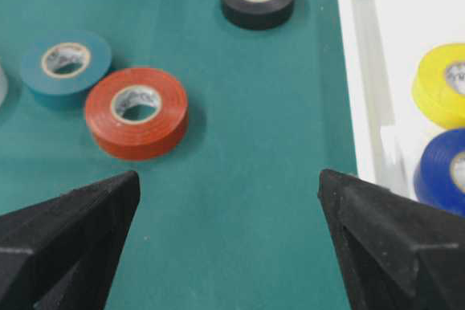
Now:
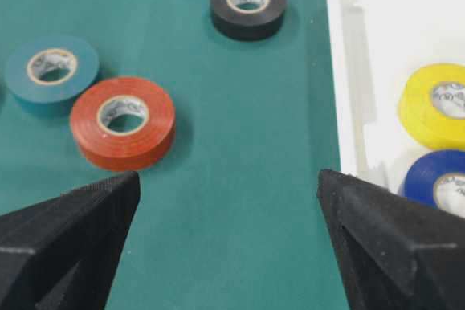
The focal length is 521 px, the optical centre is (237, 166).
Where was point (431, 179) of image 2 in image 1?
[448, 158]
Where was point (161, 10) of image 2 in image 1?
[172, 3]
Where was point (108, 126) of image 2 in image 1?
[122, 116]
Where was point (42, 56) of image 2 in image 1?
[56, 51]
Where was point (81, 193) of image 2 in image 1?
on the gripper
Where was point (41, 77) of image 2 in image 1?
[55, 70]
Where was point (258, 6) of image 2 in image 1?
out of view
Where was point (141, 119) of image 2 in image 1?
[154, 108]
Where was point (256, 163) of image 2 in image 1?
[270, 148]
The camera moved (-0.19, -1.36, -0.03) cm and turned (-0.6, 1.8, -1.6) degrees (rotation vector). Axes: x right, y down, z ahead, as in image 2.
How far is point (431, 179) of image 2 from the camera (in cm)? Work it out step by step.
Same point in image 1: (448, 158)
Lens distortion: small
With the camera's turn undone = (448, 158) rotated by (0.6, -1.8, 1.6) degrees = (429, 158)
Disparity in y = 158 − 179 = -21 px
Pixels from centre = 158 − 166 = -8 px
Depth = (focal length × move down − pixels from centre × move ahead) / disparity = (521 × (-1.36) − (-8) × (-0.03)) / (-21) = (-708.56 − 0.24) / (-21) = -708.8 / (-21) = 33.8 cm
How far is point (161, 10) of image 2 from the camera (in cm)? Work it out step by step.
Same point in image 1: (172, 3)
Lens distortion: small
With the camera's turn undone = (172, 3) rotated by (0.6, -1.8, 1.6) degrees = (160, -6)
Disparity in y = -6 − 10 = -16 px
Pixels from centre = -6 − 166 = -172 px
Depth = (focal length × move down − pixels from centre × move ahead) / disparity = (521 × (-1.36) − (-172) × (-0.03)) / (-16) = (-708.56 − 5.16) / (-16) = -713.72 / (-16) = 44.6 cm
